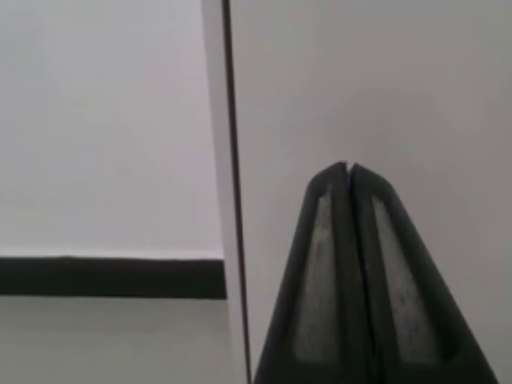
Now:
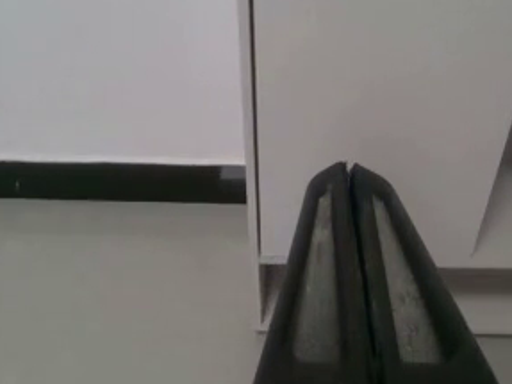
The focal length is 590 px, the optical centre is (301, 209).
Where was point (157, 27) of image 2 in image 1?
[121, 108]
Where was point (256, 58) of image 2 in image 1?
[233, 221]
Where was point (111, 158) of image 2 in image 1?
[73, 251]
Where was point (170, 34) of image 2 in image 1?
[137, 116]
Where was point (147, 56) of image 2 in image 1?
[110, 140]
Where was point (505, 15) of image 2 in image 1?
out of view
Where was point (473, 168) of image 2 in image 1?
out of view
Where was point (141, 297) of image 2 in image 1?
out of view
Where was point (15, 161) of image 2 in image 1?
out of view
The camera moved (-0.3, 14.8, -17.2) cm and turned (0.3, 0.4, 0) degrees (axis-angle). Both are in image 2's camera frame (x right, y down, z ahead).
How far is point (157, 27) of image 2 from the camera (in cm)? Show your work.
Match in image 1: (121, 108)
Lens distortion: small
Without the rotation = (121, 108) rotated by (-0.3, -0.4, 0) degrees = (117, 111)
Disparity in y = 111 − 27 = 84 px
Pixels from centre = 111 − 209 = -98 px
Depth = (focal length × move down − pixels from centre × move ahead) / disparity = (590 × 14.8 − (-98) × (-17.2)) / 84 = (8732 − 1685.6) / 84 = 7046.4 / 84 = 83.9 cm
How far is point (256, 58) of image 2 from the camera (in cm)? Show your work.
Match in image 1: (233, 221)
Lens distortion: small
Without the rotation = (233, 221) rotated by (-0.3, -0.4, 0) degrees = (229, 224)
Disparity in y = 224 − 58 = 166 px
Pixels from centre = 224 − 209 = 15 px
Depth = (focal length × move down − pixels from centre × move ahead) / disparity = (590 × 14.8 − 15 × (-17.2)) / 166 = (8732 − (-258)) / 166 = 8990 / 166 = 54.2 cm
